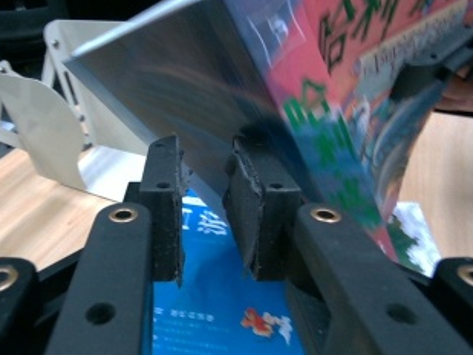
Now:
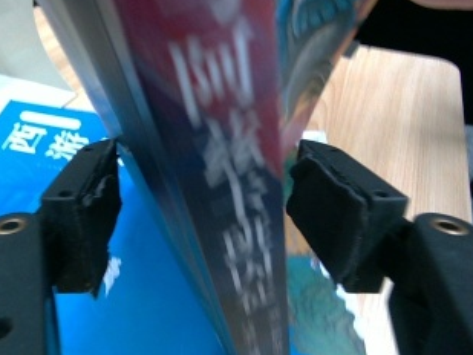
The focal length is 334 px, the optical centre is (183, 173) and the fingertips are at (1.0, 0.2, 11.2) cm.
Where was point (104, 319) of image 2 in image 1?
out of view
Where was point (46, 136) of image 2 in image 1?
[193, 215]
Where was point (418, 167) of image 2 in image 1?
out of view
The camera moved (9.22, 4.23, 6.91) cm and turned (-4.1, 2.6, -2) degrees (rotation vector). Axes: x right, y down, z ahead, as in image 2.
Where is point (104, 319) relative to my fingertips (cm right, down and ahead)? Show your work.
Match in image 1: out of view, so can't triangulate
Depth ~ 15.2 cm
Right of the camera = (x - centre x) * depth / focal length = (104 - 183) * 15.2 / 334 = -3.6 cm
Down from the camera = (y - centre y) * depth / focal length = (319 - 173) * 15.2 / 334 = 6.6 cm
From the fingertips = (right, down, depth) - fingertips = (-3.6, 6.6, 15.2) - (1.0, 0.2, 11.2) = (-4.6, 6.4, 4.0) cm
Between the fingers? no
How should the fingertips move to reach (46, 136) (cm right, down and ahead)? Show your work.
Match in image 1: (193, 215)
Lens distortion: small
Without the rotation = (193, 215) rotated by (4.1, -2.6, 2) degrees = (177, 191)
Shift in x = 177 - 46 = 131 px
Pixels from centre = 177 - 183 = -6 px
Depth = (focal length * move right - pixels from centre * move ahead) / shift = (334 * 9.22 - (-6) * 6.91) / 131 = (3079.48 - (-41.46)) / 131 = 3120.94 / 131 = 23.8 cm
Right of the camera = (x - centre x) * depth / focal length = (46 - 183) * 23.8 / 334 = -9.8 cm
Down from the camera = (y - centre y) * depth / focal length = (136 - 173) * 23.8 / 334 = -2.6 cm
From the fingertips = (right, down, depth) - fingertips = (-9.8, -2.6, 23.8) - (1.0, 0.2, 11.2) = (-10.8, -2.8, 12.6) cm
Between the fingers? no
